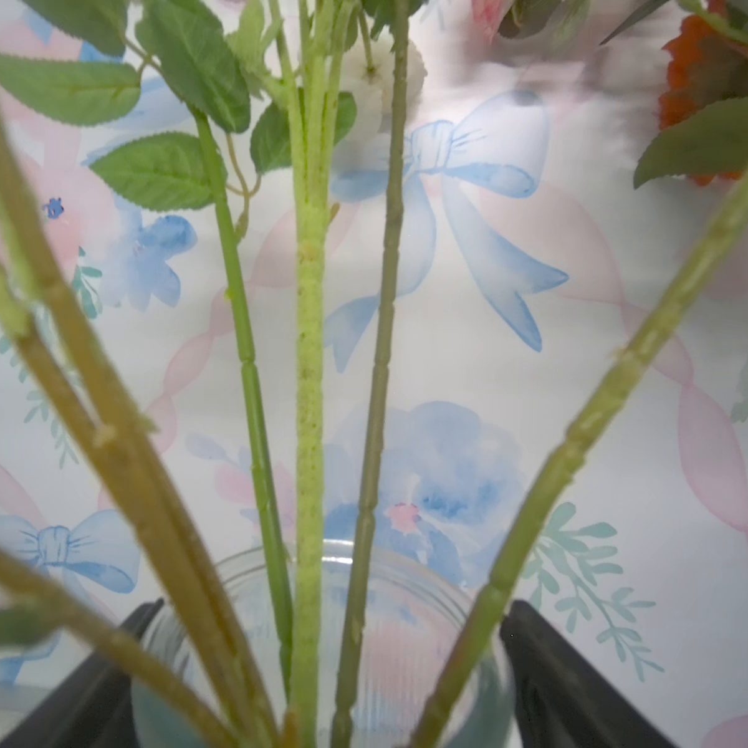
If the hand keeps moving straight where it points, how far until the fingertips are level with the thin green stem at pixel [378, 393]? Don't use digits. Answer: Nineteen centimetres
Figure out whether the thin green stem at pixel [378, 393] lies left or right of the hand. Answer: Right
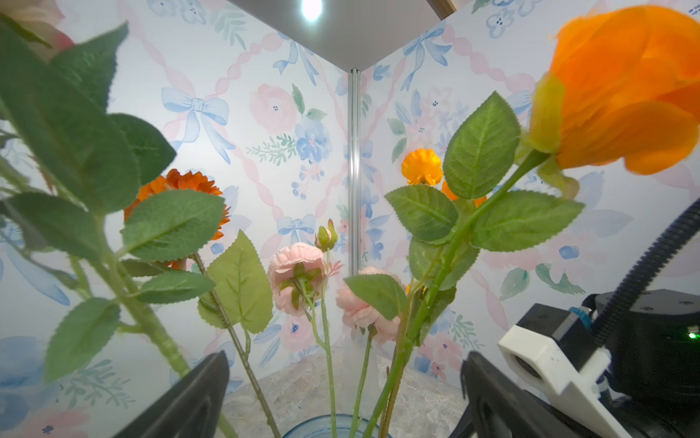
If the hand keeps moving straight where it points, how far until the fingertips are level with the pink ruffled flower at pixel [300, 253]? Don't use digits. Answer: Sixteen centimetres
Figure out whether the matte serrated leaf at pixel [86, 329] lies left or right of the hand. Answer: Left
